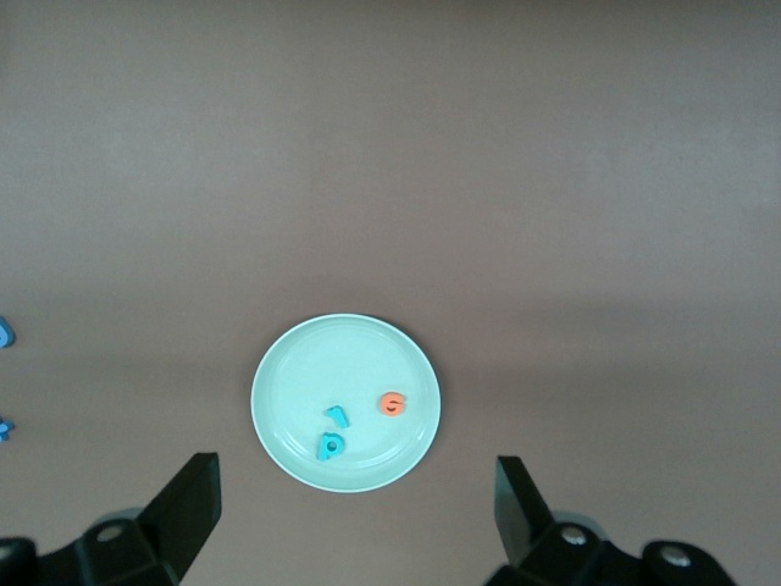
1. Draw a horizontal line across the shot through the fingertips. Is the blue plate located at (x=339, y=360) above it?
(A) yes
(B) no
A
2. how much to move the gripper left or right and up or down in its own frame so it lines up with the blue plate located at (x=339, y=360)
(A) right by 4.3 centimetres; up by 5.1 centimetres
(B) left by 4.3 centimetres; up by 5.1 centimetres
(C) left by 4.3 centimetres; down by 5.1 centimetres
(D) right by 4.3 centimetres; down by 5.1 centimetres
C
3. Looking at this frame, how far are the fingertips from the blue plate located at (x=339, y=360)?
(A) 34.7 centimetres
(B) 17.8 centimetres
A
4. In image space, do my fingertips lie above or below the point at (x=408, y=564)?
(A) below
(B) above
B
